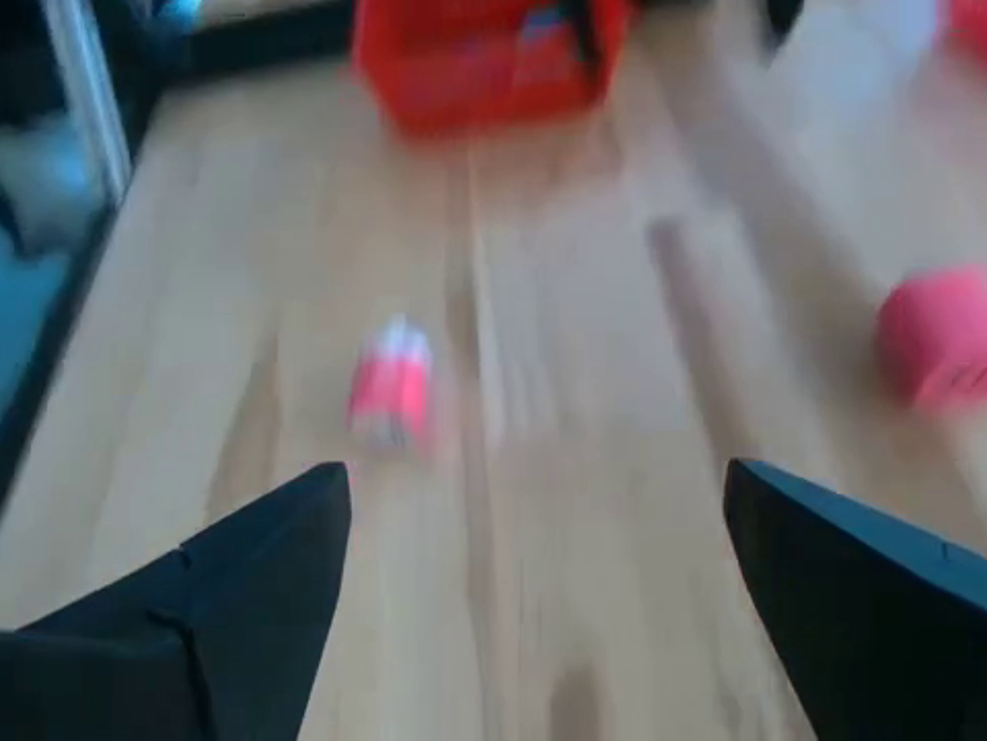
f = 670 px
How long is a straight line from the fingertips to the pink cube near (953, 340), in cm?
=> 19.9 cm.
